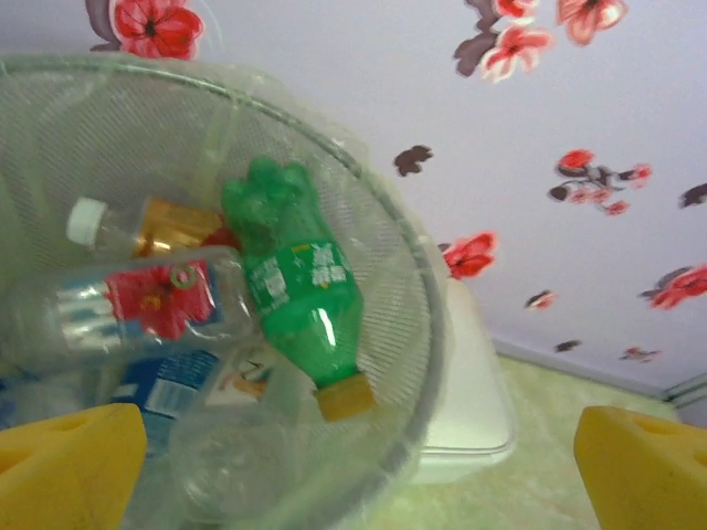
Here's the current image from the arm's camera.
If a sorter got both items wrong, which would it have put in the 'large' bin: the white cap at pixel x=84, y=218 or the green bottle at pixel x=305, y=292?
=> The white cap.
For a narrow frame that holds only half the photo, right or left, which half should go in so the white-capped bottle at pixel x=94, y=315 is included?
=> Left.
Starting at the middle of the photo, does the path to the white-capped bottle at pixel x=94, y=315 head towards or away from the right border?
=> Away from.
